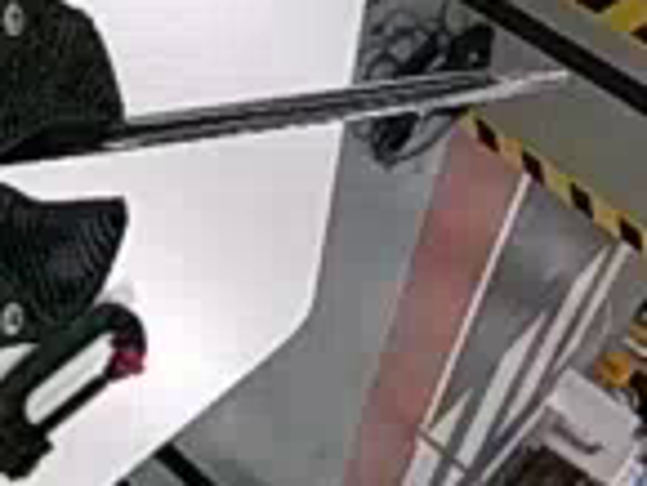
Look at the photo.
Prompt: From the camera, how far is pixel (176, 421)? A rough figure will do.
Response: around 89 centimetres

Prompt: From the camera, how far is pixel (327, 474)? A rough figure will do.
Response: around 487 centimetres

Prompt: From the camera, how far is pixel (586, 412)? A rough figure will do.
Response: around 976 centimetres

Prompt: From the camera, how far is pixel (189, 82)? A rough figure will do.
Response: around 60 centimetres

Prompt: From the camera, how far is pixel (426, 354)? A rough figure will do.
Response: around 489 centimetres

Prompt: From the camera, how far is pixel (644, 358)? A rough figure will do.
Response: around 1041 centimetres

